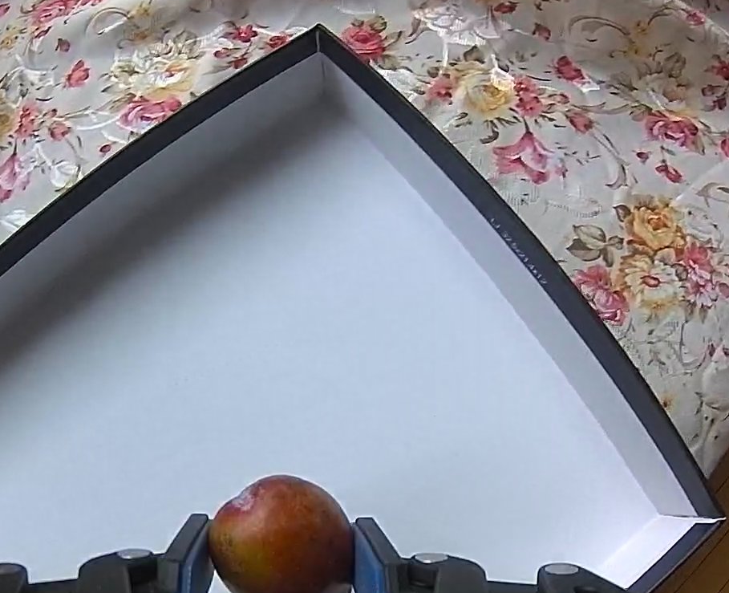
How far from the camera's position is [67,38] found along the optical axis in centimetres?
25.1

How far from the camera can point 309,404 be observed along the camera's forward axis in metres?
0.201

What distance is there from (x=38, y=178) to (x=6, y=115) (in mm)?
49

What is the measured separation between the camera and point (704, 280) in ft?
0.726

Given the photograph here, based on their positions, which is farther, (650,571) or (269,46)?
(269,46)

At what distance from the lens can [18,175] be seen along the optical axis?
0.233m

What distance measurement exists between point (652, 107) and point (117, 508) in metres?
0.277

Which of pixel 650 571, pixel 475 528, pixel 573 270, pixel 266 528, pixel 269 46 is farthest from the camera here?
pixel 269 46

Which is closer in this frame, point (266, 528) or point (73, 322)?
point (266, 528)

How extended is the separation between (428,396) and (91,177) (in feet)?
0.447

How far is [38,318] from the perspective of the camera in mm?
208

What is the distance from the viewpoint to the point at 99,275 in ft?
0.702

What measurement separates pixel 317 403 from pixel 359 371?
18 mm

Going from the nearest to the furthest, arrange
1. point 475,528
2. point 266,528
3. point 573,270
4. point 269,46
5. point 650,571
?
point 266,528 → point 650,571 → point 475,528 → point 573,270 → point 269,46

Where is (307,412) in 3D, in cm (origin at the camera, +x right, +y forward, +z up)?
(-1.9, 20.0, -3.9)

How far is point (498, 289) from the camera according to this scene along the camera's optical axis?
8.41 inches

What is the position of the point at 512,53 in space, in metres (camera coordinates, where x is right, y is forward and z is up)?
(0.069, 0.252, 0.111)

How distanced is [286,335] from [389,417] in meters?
0.046

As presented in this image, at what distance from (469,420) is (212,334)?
95mm

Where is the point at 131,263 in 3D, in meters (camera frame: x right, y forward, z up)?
(-0.088, 0.215, 0.014)

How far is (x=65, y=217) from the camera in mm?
188

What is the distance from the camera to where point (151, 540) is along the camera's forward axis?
18.5 cm

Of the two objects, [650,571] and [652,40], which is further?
[652,40]
